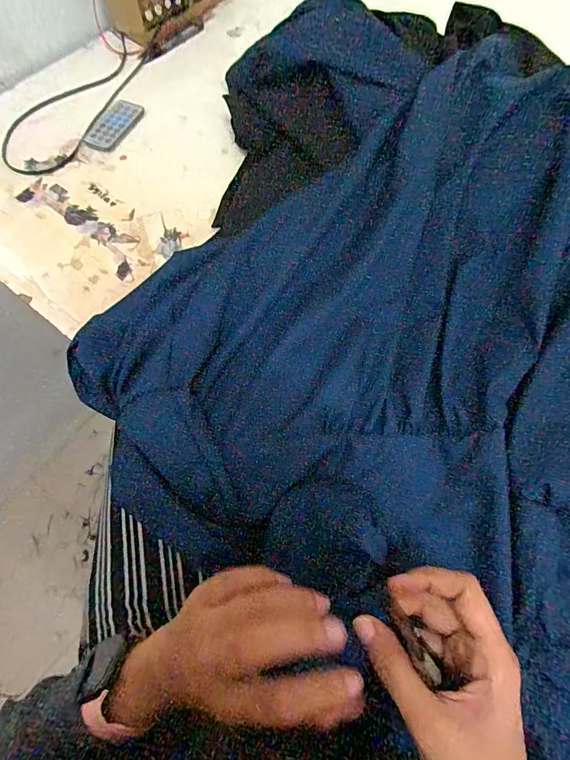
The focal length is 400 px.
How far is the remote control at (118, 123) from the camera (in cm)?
52.2
